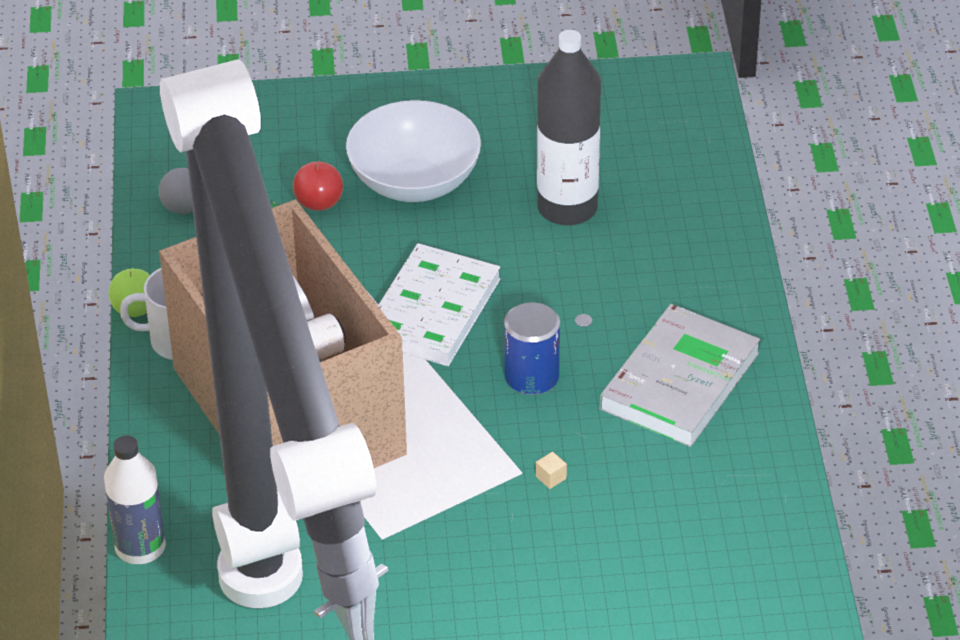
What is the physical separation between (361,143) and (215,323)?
92.8 centimetres

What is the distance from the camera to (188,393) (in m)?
3.81

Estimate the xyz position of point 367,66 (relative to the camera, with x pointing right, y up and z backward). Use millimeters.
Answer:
(-228, 515, -5708)

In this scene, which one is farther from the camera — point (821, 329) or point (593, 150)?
point (821, 329)

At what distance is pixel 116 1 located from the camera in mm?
5869

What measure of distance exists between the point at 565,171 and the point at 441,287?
24.5 centimetres

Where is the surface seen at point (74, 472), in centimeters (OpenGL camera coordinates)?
(-71.0, -26.7, -492.6)

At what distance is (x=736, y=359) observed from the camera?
3.80 metres

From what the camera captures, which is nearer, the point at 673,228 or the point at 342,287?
the point at 342,287

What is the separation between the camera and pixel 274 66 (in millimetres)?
5712

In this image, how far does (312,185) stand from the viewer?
13.179 feet

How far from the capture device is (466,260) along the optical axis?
394.8cm

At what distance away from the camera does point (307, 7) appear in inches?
230.21

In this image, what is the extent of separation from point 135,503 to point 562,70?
2.831 ft

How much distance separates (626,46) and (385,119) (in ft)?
5.55

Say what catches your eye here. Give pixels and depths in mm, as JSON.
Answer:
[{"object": "ball", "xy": [176, 191], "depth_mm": 4014}, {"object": "bowl", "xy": [413, 150], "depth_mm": 4144}]

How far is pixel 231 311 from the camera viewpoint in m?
3.21
